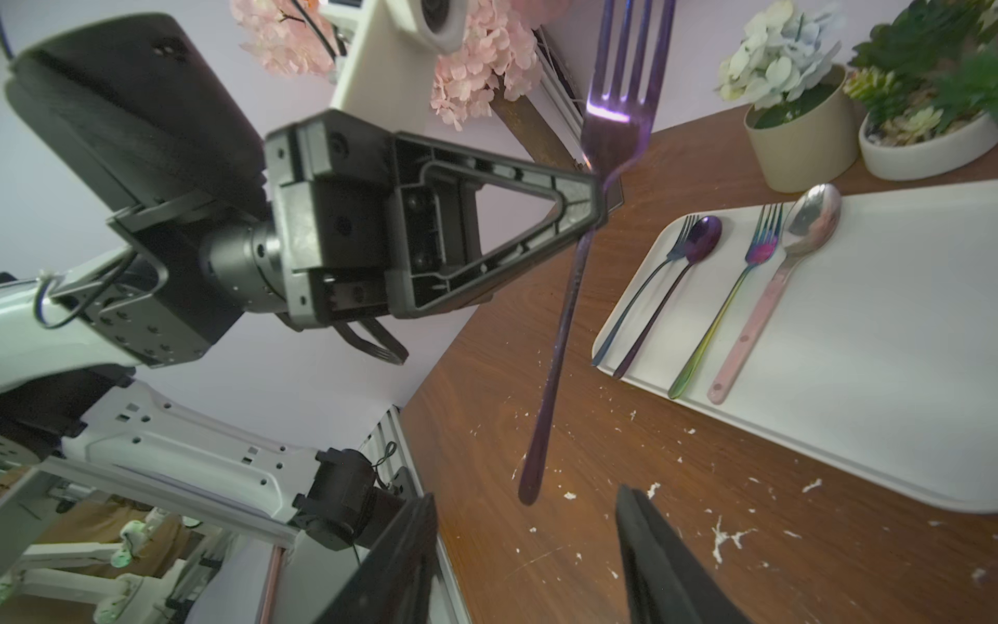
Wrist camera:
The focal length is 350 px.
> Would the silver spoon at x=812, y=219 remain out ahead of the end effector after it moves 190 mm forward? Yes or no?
yes
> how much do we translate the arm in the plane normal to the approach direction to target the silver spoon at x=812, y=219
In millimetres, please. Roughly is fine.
right by 254 mm, up by 21 mm
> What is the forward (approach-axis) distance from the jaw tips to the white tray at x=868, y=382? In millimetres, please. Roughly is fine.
124 mm
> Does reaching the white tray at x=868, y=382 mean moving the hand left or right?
right
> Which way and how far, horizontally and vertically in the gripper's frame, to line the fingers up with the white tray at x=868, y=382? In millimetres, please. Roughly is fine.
right by 227 mm, down by 50 mm
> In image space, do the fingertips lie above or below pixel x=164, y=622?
above
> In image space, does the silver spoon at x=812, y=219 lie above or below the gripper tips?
above
